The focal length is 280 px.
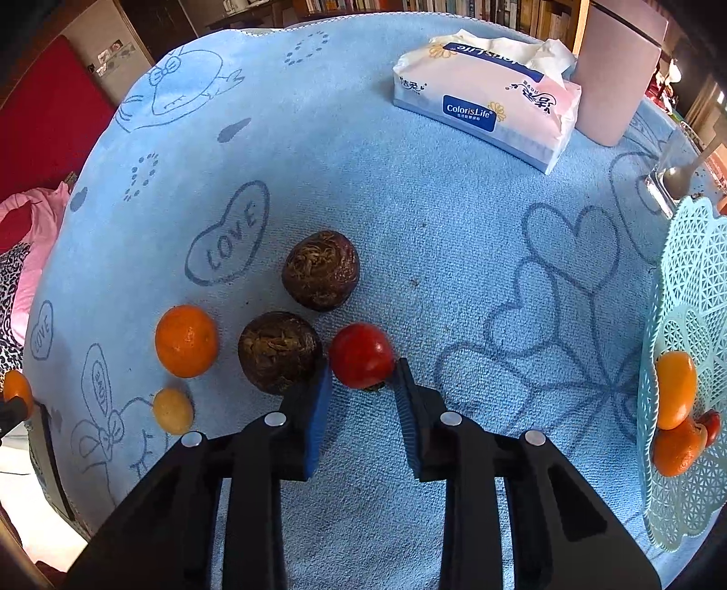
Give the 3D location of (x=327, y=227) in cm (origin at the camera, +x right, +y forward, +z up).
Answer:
(-1.9, 15.6, 4.0)

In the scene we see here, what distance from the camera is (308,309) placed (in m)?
0.144

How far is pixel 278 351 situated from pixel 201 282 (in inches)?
3.44

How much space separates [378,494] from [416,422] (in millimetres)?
63

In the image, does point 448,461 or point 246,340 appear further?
point 246,340

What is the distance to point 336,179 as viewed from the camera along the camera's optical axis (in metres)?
0.165

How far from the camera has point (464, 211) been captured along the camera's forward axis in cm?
14.3

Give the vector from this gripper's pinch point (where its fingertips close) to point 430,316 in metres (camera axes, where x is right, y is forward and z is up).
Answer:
(0.033, 0.002, 0.028)

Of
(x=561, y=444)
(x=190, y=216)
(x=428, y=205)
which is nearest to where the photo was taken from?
(x=561, y=444)

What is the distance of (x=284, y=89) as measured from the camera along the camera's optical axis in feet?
0.712

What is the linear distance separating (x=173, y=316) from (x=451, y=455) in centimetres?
13.9

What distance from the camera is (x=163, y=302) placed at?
0.535 ft

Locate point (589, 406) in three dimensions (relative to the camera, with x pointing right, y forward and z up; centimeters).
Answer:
(11.8, 9.9, -5.6)

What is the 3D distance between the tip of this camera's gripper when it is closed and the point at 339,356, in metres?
0.021

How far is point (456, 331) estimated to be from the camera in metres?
0.126

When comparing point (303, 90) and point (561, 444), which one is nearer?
point (561, 444)

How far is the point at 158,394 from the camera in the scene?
124 mm

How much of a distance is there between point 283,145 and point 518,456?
9.01 inches

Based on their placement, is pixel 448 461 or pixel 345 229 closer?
pixel 448 461

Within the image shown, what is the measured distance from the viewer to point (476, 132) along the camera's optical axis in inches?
5.94

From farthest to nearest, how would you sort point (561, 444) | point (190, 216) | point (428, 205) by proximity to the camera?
point (190, 216)
point (428, 205)
point (561, 444)

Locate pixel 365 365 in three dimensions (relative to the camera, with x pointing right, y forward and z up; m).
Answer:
(0.002, 0.112, -0.028)

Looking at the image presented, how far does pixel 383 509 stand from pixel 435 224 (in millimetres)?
150

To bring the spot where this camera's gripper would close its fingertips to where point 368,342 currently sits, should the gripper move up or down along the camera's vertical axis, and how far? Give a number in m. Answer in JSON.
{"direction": "up", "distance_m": 0.018}

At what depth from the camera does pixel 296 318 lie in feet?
0.422

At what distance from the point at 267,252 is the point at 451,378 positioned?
0.404ft

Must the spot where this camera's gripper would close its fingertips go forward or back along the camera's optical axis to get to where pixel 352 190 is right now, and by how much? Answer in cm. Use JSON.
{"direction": "forward", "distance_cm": 3.1}
